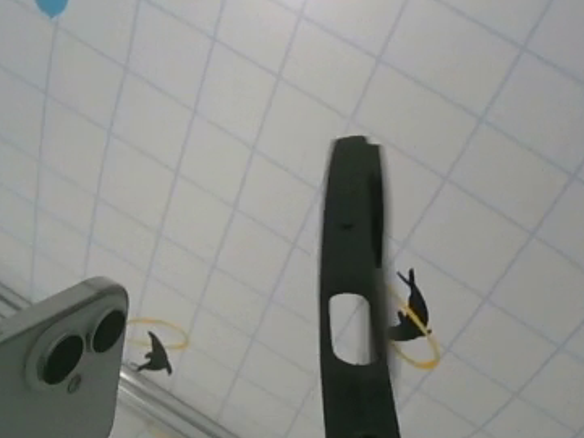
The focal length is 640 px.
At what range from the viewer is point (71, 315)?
7.00 inches

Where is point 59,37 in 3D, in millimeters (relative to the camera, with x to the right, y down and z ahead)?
(-221, -172, 653)

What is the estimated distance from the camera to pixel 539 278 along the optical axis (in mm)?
523

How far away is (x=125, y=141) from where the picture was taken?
2.215ft

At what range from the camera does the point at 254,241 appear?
2.158ft

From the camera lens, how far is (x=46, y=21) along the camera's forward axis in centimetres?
65.1

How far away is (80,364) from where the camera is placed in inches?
7.40

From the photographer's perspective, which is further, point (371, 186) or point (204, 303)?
point (204, 303)

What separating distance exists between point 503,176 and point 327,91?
6.41 inches

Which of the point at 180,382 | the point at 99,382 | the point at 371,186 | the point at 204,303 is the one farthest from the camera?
the point at 180,382

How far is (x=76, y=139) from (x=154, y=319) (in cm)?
22.9

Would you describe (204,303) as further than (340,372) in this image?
Yes

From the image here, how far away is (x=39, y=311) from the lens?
0.564 ft

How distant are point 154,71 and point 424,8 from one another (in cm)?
26.6

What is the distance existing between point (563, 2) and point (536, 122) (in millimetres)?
86

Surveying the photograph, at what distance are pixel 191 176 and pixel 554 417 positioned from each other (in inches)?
16.98

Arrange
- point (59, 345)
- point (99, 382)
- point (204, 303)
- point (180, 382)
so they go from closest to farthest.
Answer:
point (59, 345)
point (99, 382)
point (204, 303)
point (180, 382)

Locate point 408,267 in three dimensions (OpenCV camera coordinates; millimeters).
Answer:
(109, 45, 583)

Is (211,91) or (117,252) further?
(117,252)

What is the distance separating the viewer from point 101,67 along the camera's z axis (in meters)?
0.64

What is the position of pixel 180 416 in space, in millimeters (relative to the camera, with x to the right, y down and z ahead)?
(-145, 259, 833)

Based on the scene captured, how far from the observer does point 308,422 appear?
75.2cm

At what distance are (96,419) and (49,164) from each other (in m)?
0.59
